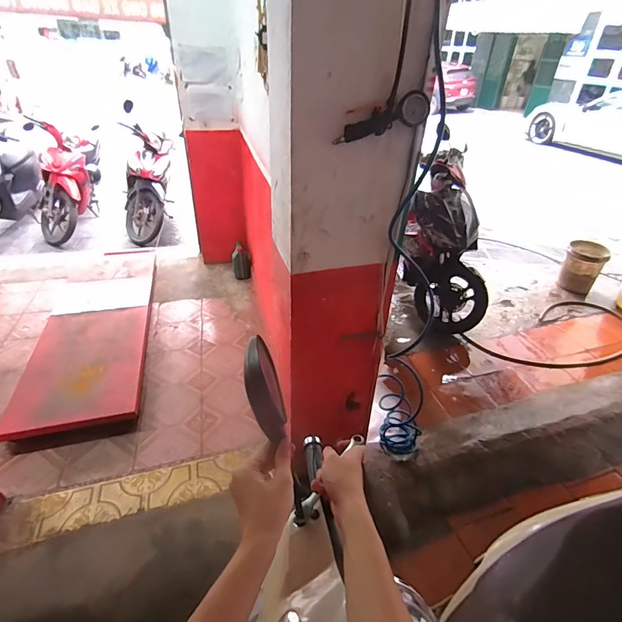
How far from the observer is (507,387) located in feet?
7.533

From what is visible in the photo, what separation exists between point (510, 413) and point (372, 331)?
126.2cm

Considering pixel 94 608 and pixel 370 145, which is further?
pixel 94 608

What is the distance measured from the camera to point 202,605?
15.85 inches

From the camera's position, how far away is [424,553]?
1498 millimetres

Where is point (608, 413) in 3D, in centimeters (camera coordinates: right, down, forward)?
(157.2, 54.1, 198.7)

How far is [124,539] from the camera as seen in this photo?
57.88 inches

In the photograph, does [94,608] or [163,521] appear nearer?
[94,608]

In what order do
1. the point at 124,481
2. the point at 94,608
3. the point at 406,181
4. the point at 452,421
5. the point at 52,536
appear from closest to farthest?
the point at 406,181 → the point at 94,608 → the point at 52,536 → the point at 124,481 → the point at 452,421

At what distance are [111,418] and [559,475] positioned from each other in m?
2.077

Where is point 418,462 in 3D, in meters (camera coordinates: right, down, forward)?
(0.502, 0.704, 1.767)

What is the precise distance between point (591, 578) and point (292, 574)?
74.3cm

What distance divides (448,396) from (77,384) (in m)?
2.033

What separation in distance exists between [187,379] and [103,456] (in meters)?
0.561

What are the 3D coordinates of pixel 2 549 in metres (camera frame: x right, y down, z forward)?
(-1.108, 0.860, 1.407)

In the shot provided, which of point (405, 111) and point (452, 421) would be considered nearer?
point (405, 111)

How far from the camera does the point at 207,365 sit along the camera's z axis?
225.0cm

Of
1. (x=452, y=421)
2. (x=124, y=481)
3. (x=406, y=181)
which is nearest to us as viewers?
(x=406, y=181)

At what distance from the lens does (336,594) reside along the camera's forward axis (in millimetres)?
469

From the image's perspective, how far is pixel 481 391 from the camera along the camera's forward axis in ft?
7.509

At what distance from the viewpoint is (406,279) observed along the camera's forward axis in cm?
273.3

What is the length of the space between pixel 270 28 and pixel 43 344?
2.089m

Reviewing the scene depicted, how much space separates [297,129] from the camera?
874 millimetres
